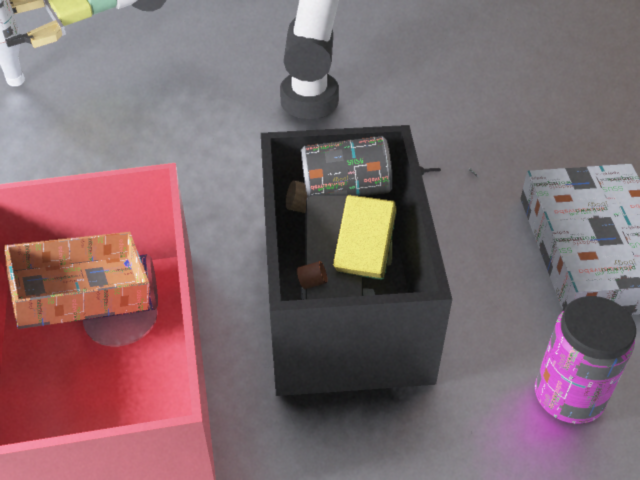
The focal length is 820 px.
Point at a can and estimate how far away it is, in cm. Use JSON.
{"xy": [348, 167], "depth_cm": 103.2}
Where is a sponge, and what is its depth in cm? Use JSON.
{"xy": [365, 237], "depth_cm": 98.0}
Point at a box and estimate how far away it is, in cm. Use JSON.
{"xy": [588, 231], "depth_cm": 111.6}
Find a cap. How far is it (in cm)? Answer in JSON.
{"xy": [312, 275], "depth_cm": 97.9}
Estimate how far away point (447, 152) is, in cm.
131.6
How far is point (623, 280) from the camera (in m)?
1.06
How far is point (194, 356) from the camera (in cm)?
84.2
